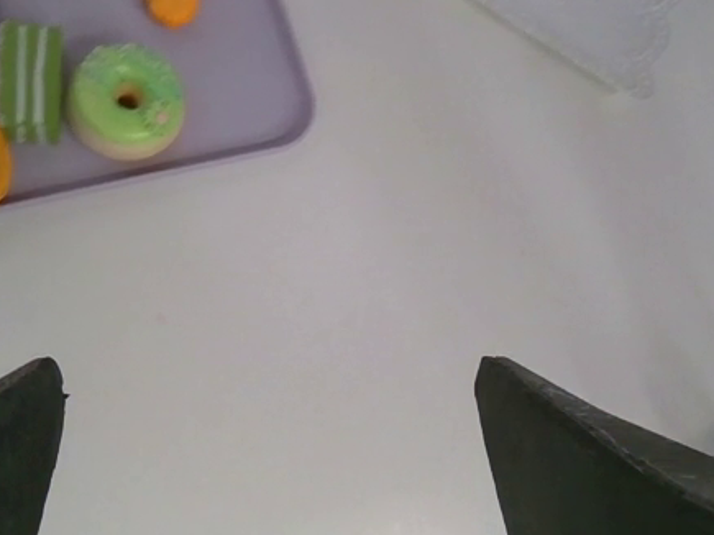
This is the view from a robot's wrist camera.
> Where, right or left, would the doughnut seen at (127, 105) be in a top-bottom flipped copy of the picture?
left
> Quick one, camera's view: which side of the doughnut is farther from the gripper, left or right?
left
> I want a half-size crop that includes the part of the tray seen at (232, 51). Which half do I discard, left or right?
right
